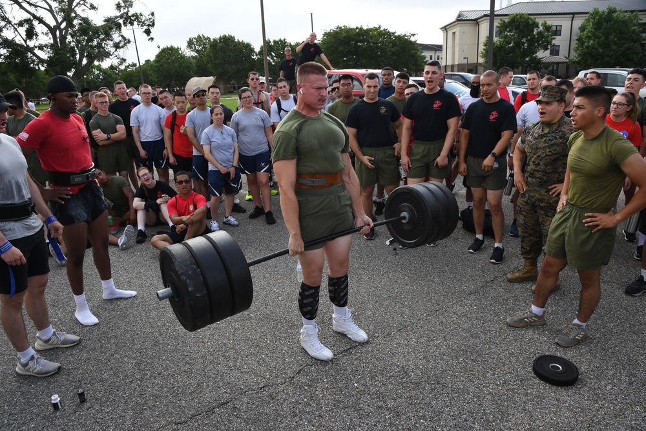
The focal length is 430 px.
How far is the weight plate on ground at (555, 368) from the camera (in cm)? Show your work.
Opposite edges: (532, 364), (578, 376)
Actual size ~ 31.1 cm
Apparent size = sqrt((578 - 532)**2 + (376 - 364)**2) = 48 px
Depth = focal length * actual size / apparent size = 430 * 31.1 / 48 = 278.6 cm
